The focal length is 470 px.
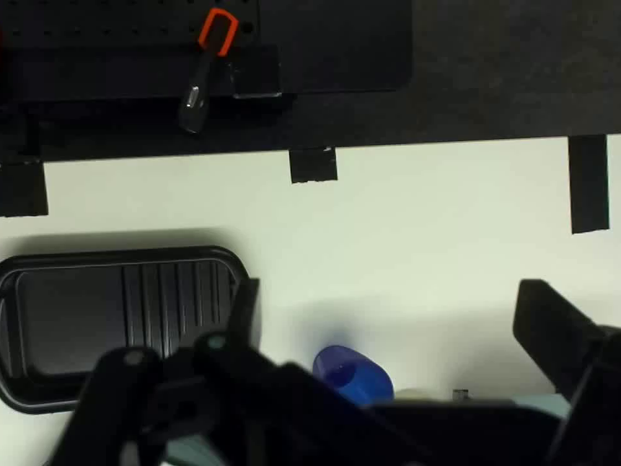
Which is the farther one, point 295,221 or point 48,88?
point 295,221

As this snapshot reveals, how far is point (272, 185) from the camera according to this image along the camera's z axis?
494mm

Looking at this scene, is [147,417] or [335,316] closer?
[147,417]

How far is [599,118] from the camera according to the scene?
130.0 cm

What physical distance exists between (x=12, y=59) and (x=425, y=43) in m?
1.021

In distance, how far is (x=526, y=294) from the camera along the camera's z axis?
0.154 m

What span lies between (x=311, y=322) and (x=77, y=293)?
0.241 metres

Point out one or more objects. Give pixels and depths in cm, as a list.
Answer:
- black tray (72,318): 46.8 cm

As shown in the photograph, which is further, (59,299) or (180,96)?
(59,299)

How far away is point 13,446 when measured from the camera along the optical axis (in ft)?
1.545

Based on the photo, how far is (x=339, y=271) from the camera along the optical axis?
51.7 centimetres

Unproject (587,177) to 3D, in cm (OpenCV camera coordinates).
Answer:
(32.0, -6.5, 56.1)

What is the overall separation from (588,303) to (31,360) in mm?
624

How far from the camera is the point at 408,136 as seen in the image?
121.0 cm

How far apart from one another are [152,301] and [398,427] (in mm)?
434

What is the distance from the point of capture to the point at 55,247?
18.12 inches

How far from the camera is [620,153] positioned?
56.6 centimetres

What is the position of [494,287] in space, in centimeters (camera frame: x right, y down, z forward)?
(21.2, 6.3, 55.4)
